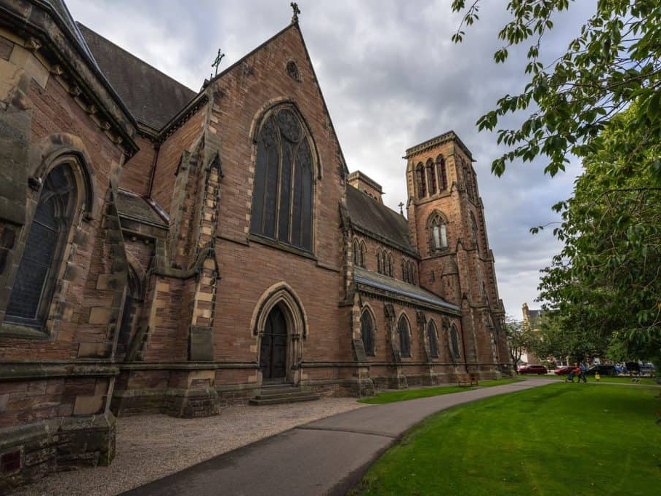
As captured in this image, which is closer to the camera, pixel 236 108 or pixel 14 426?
pixel 14 426

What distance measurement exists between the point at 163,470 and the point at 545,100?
299 inches

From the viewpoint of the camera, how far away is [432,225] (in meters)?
36.3

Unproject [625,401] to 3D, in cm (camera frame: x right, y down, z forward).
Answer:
(1267, 656, 1434)

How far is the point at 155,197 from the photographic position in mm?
14509

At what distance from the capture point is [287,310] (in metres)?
14.6

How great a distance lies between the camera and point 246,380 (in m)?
12.2

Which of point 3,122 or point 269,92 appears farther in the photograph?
point 269,92

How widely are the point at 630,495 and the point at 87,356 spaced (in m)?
8.54

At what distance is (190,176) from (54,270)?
6.80m

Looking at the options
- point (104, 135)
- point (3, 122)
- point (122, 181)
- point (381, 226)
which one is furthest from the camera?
point (381, 226)

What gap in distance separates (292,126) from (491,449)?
15247 millimetres

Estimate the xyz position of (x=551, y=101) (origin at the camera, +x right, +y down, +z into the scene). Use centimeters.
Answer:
(272, -180, 413)

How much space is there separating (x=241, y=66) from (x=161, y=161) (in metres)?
5.31

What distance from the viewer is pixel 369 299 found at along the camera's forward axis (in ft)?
68.7

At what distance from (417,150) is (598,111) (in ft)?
125

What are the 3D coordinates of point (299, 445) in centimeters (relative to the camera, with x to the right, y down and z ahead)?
(-60, 391, 678)

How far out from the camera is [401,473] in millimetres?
5088

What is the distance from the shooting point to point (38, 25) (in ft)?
17.5

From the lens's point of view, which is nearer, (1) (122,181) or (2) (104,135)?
(2) (104,135)

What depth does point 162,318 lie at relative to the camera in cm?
1092

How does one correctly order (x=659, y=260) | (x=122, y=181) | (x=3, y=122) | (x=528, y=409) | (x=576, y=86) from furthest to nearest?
(x=122, y=181) > (x=528, y=409) > (x=659, y=260) > (x=3, y=122) > (x=576, y=86)

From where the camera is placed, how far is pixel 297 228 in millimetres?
16059
